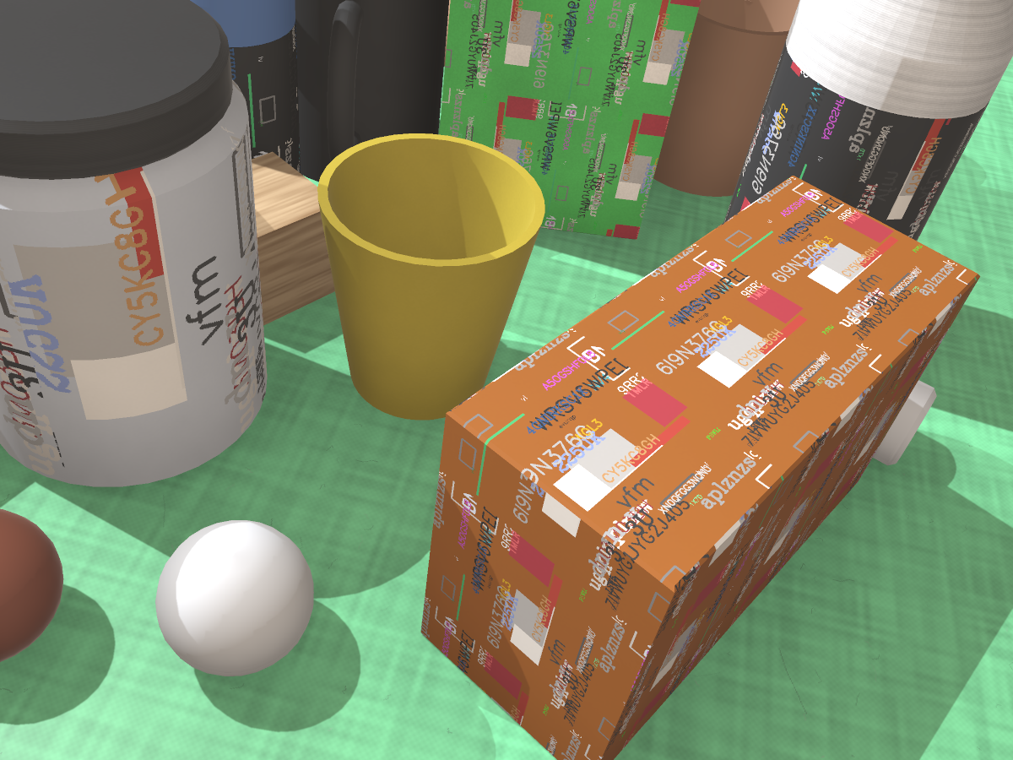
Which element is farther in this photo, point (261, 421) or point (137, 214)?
point (261, 421)

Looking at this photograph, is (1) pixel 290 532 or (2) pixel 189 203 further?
(1) pixel 290 532

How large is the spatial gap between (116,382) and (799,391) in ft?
0.581

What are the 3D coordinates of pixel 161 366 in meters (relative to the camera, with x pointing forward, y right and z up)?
(0.266, -0.094, 0.004)

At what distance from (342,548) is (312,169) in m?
0.194

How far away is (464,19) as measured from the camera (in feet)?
1.166

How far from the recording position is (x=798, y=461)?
214mm

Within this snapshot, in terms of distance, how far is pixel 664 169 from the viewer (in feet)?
1.483

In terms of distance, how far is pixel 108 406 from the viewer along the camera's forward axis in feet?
0.880

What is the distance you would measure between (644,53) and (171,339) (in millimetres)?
205

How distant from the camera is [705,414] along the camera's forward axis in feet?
0.722

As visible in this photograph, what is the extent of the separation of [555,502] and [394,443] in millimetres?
135

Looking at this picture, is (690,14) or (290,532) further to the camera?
(690,14)

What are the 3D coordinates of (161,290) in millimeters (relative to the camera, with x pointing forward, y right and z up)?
(249, -88, 23)

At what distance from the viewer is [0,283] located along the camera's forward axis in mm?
237

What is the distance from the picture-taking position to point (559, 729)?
246 mm

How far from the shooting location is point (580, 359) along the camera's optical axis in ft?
0.748
